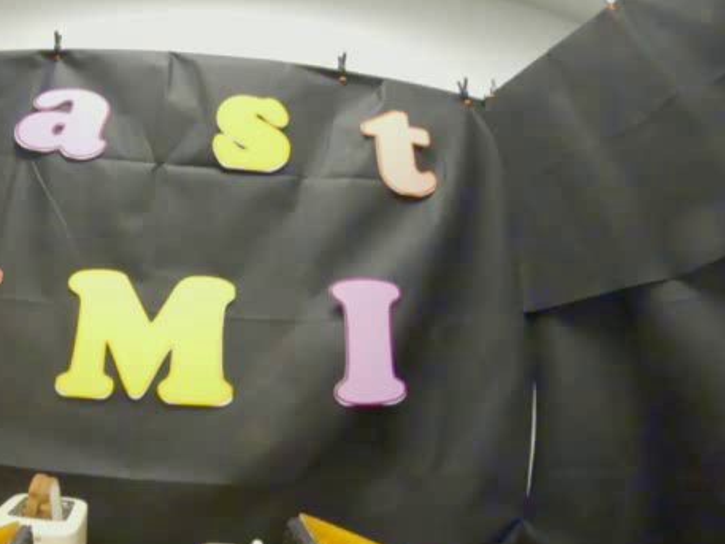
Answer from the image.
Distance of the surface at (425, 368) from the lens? roughly 1.115 metres
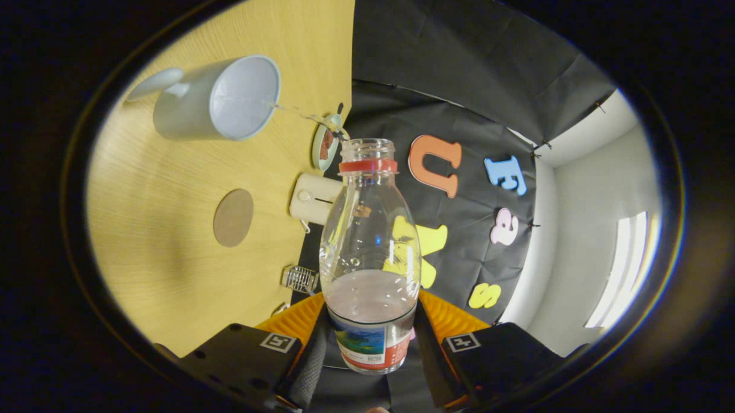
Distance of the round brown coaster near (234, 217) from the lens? roughly 0.271 metres
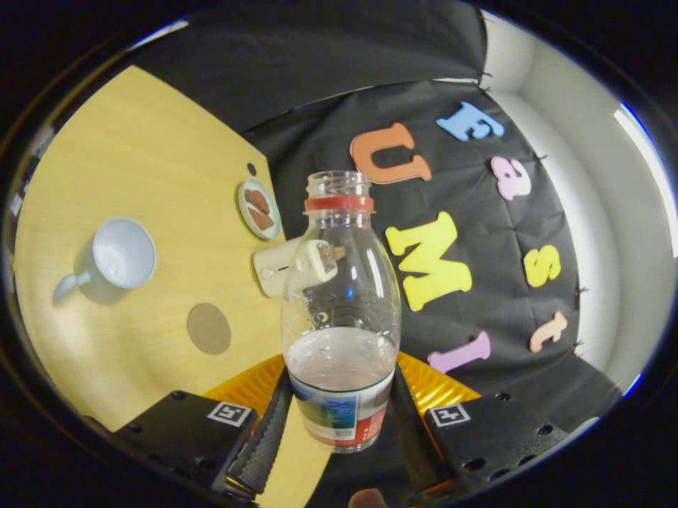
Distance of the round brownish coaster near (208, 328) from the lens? roughly 0.345 metres
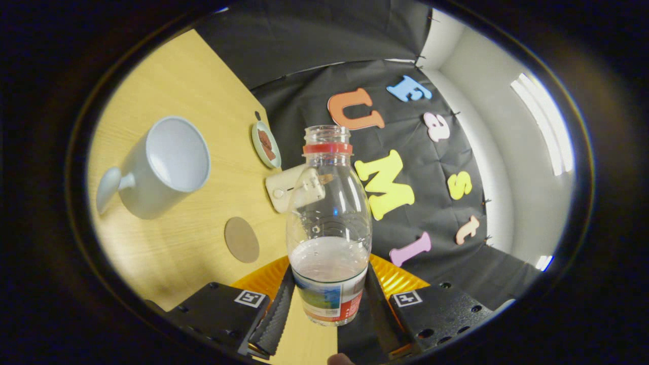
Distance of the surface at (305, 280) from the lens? roughly 0.096 metres
